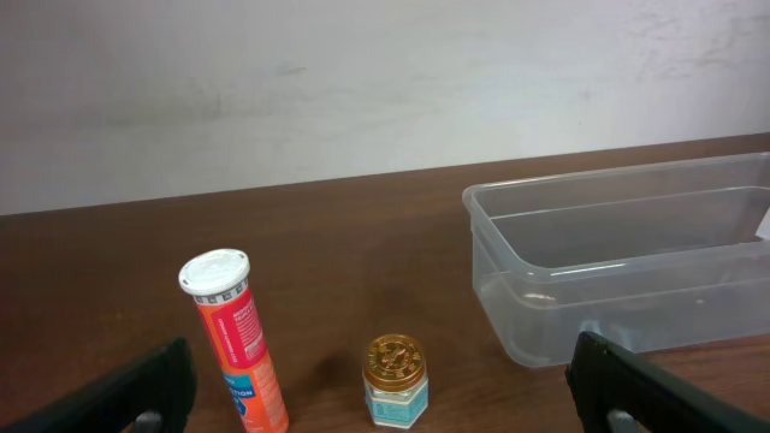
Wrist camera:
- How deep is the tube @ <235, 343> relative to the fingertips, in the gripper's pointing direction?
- 3.4 inches.
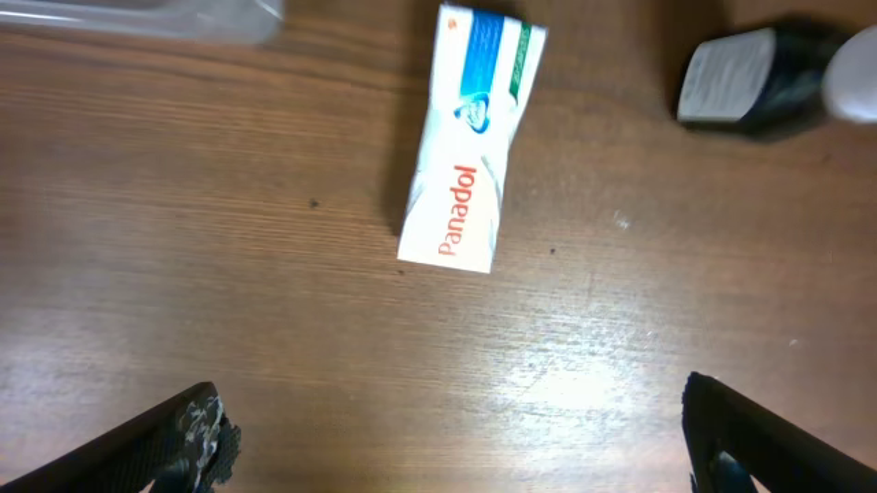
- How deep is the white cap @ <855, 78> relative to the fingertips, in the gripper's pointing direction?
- 3.2 inches.
